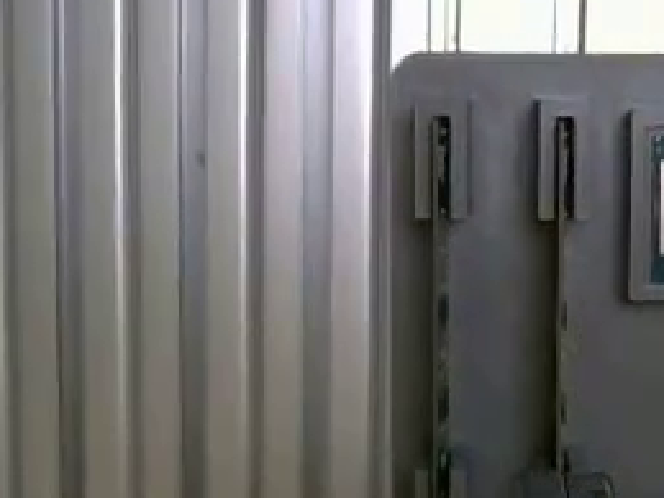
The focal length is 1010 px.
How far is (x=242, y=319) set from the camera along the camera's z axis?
33.5cm

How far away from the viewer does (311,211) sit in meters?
0.330

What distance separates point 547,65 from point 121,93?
0.136 metres

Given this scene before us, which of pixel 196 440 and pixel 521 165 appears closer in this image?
pixel 521 165

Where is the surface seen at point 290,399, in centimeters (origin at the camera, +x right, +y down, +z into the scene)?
(-1.2, 4.9, 33.5)

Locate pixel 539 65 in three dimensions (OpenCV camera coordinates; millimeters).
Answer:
(64, -57, 304)

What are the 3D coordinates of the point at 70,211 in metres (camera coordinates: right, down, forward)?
(-0.083, -0.012, 0.342)

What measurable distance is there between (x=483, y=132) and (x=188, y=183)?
0.319 ft

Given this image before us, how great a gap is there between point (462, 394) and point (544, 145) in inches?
3.36

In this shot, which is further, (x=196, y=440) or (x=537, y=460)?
(x=196, y=440)

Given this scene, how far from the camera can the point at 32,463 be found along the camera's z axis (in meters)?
0.349

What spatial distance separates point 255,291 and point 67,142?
0.077 metres

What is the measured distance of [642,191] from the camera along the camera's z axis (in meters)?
0.294

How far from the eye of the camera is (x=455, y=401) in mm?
320

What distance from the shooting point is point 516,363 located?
0.315 metres

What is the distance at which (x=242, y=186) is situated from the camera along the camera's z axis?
13.02 inches

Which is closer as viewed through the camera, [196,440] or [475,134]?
[475,134]

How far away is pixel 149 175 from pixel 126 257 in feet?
0.091

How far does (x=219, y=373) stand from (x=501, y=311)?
94 mm

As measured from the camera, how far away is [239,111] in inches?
12.92

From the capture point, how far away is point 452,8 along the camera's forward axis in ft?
1.040
